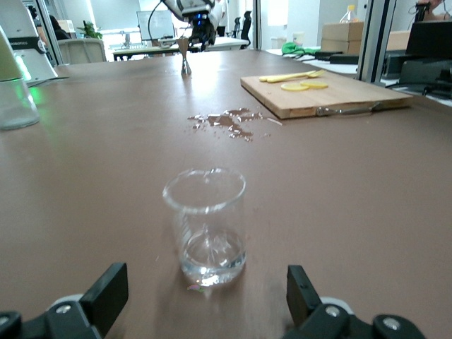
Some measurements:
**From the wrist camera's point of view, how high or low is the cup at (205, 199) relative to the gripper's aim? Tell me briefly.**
Move 0.022 m up.

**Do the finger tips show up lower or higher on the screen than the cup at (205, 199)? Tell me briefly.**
The finger tips are lower in the image.

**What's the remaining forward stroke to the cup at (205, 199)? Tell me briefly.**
Still 0.095 m.

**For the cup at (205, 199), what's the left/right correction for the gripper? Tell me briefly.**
Roughly 0.009 m left.

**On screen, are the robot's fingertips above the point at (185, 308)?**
Yes.

